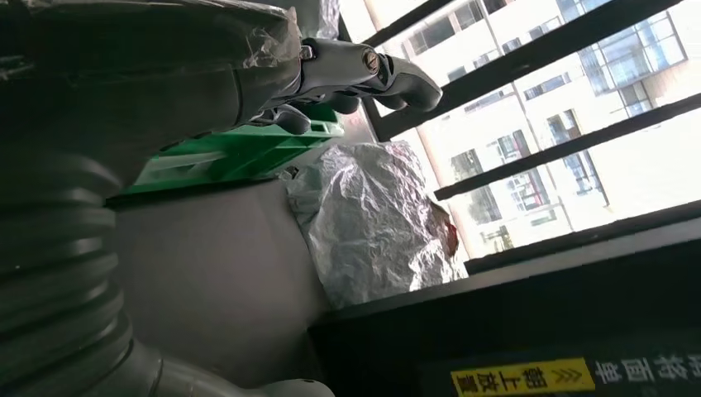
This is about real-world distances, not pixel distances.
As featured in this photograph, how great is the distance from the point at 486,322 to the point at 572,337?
5.3cm

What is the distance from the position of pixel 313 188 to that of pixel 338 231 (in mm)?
57

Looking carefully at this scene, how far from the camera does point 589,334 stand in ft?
0.73

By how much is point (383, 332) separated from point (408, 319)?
0.03 metres

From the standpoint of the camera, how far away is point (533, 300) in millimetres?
237

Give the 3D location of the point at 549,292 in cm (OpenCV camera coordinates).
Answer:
(12.9, 6.0, 23.2)

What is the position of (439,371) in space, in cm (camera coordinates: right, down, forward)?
(6.7, 13.2, 27.3)

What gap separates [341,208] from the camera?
0.42m

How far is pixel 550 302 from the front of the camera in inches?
9.13

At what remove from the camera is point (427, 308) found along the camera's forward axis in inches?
10.74

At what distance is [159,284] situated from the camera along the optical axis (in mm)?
225

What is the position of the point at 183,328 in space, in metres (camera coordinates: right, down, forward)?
(-0.109, 0.082, 0.227)

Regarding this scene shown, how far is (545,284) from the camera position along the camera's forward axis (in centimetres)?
23.3

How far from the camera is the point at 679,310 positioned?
201mm

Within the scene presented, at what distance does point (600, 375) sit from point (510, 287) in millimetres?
73

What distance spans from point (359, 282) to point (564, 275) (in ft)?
0.68

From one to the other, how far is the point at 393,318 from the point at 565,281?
0.418 feet

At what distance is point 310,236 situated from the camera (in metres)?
0.38
